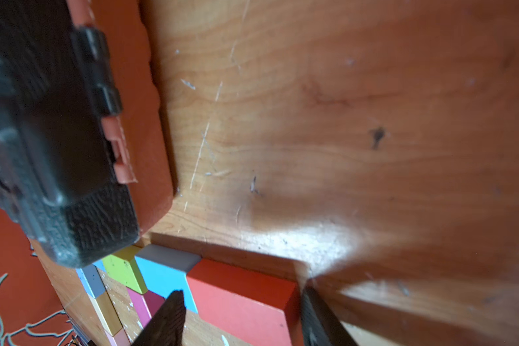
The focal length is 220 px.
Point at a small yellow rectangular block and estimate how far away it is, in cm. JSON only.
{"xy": [102, 305], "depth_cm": 29.7}
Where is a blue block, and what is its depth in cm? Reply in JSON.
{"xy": [164, 265], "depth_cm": 13.5}
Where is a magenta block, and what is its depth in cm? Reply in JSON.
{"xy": [148, 302], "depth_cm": 17.9}
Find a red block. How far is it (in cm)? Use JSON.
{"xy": [247, 302], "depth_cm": 9.8}
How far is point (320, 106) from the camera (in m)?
0.069
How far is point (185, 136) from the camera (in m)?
0.108
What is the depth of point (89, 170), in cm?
7.9
